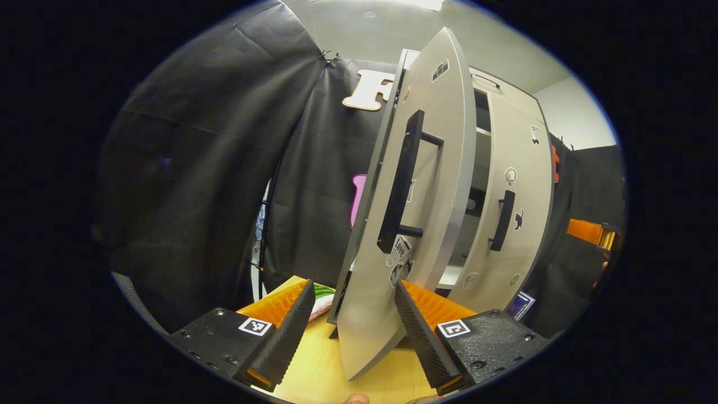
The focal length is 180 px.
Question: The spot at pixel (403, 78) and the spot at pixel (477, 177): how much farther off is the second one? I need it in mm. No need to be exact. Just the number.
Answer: 226

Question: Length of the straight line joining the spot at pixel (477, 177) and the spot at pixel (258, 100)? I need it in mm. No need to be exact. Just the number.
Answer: 841

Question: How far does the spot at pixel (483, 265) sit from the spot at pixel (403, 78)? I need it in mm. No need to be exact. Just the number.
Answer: 519

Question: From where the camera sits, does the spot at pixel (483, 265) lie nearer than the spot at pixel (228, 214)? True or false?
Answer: true

